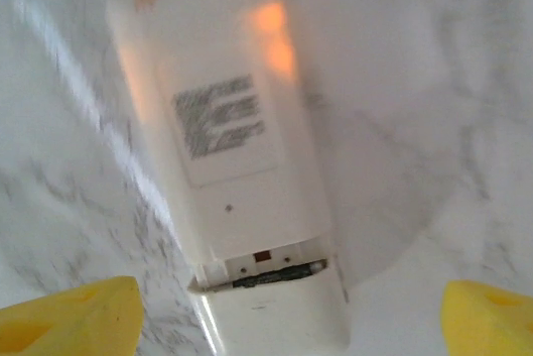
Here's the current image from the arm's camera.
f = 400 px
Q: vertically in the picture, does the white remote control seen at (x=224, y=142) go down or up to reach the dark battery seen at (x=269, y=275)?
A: down
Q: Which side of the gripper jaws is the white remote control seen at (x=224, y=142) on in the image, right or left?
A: left
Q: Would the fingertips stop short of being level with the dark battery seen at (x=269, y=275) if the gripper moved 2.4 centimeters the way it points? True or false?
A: true
